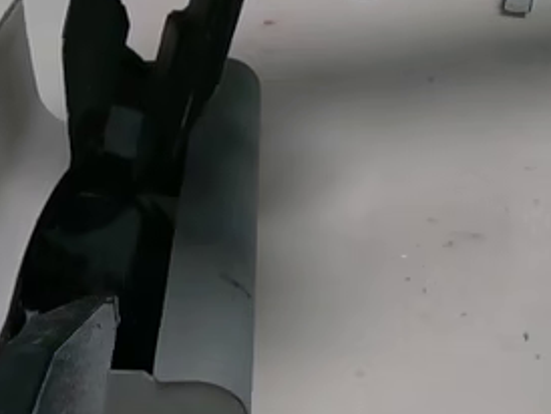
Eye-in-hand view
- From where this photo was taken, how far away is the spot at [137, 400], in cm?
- 17.5cm
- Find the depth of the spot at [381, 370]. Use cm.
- 20.0cm
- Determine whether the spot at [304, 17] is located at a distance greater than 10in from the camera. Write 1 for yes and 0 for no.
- 1
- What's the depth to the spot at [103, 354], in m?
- 0.114m
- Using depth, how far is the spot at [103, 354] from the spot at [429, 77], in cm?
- 23.9cm
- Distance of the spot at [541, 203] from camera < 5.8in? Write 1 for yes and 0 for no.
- 0
